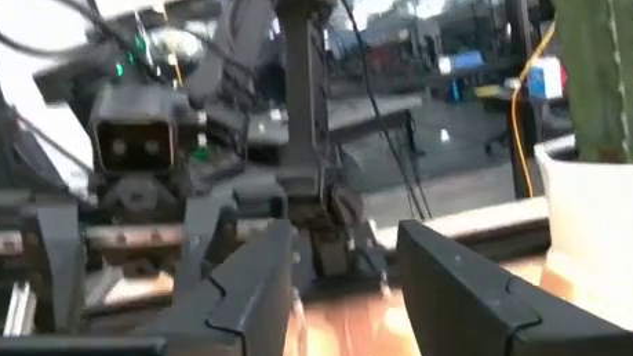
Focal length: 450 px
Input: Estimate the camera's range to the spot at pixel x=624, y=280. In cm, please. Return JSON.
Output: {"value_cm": 43.0}
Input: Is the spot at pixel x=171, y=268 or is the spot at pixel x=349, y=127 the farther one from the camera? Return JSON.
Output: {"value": "spot at pixel x=349, y=127"}
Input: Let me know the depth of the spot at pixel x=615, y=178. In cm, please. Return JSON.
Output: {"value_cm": 39.7}
